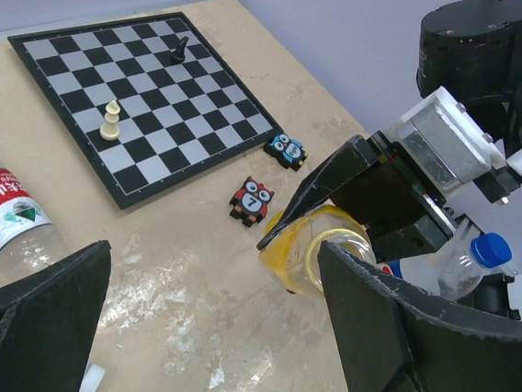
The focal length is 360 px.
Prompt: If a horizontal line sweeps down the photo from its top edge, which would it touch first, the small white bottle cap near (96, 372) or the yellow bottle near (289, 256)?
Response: the yellow bottle

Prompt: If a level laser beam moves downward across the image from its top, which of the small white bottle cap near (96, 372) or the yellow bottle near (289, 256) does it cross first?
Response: the yellow bottle

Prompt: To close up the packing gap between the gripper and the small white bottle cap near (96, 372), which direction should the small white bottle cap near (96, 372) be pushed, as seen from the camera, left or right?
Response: right

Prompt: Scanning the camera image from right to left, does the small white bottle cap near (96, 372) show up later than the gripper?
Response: yes

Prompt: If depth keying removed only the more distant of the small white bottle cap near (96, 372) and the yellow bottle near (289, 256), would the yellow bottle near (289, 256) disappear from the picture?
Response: no

